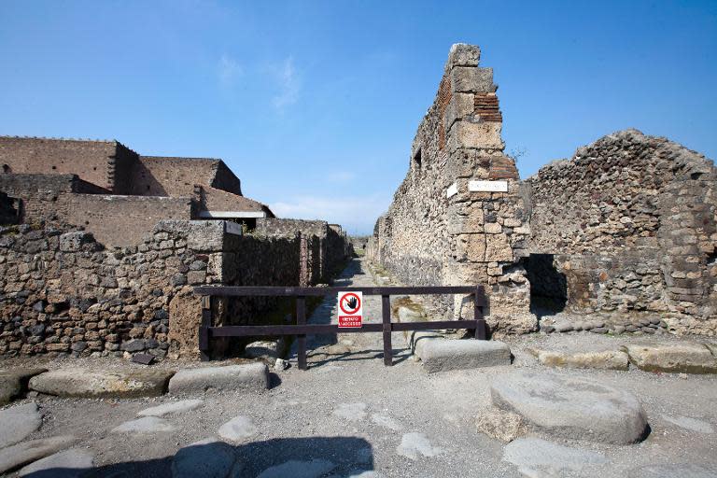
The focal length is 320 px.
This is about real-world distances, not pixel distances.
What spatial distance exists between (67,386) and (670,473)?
5739mm

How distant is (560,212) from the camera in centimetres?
845

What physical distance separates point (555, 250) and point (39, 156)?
3490cm

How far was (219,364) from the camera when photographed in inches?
174

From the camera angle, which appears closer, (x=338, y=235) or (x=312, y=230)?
(x=312, y=230)

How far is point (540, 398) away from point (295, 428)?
2.37 meters

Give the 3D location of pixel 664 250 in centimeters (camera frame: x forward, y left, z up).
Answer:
(627, -591, -23)

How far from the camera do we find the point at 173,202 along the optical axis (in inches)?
768

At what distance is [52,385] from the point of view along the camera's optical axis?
3688 mm

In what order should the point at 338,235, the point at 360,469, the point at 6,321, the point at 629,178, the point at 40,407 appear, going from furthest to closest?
the point at 338,235 > the point at 629,178 > the point at 6,321 > the point at 40,407 > the point at 360,469

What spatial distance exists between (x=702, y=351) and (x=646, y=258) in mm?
2617

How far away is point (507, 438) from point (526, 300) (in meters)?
3.25

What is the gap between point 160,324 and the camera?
4734 mm

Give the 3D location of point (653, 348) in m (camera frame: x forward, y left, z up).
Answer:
(4.48, -4.08, -1.52)

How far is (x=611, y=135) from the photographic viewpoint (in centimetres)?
707

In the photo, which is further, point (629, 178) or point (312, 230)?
point (312, 230)

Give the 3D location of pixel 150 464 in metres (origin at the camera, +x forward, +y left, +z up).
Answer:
(2.52, 1.62, -1.75)

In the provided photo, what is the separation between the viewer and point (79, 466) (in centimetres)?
249

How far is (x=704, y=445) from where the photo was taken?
276 centimetres

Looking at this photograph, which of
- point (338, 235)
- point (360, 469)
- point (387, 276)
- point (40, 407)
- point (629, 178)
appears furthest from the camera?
point (338, 235)

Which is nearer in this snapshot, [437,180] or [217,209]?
[437,180]

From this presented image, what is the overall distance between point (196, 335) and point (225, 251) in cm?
126

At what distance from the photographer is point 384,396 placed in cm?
379
